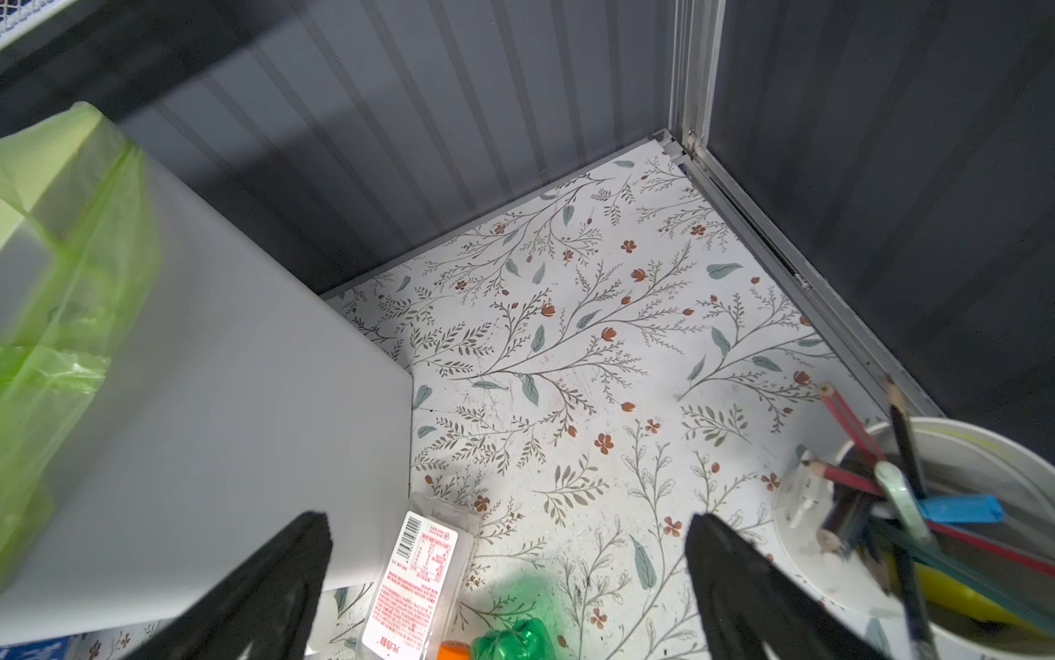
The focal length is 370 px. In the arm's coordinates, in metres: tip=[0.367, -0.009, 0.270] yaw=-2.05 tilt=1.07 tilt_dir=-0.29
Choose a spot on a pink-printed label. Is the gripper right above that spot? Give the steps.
Pink-printed label: pixel (412, 583)
Where the gripper would land: (604, 560)
Offset right in the image ≈ -0.147 m
Offset up in the image ≈ -0.013 m
Image right, in the arm's axes = (cos(yaw), sin(yaw)) = (cos(-2.05), sin(-2.05)) = (-0.461, -0.887)
Image up, in the arm's axes = (-sin(yaw), cos(yaw)) = (0.887, -0.461)
Move = offset right × image right + offset up × image up = -0.147 × (-0.461, -0.887) + (-0.013) × (0.887, -0.461) = (0.056, 0.136) m
New position = tip + move = (0.367, -0.009) + (0.056, 0.136) = (0.423, 0.127) m
Distance to move = √(0.056² + 0.136²) = 0.147 m
Lined up (within 0.02 m)? 0.147 ≥ 0.02, so no
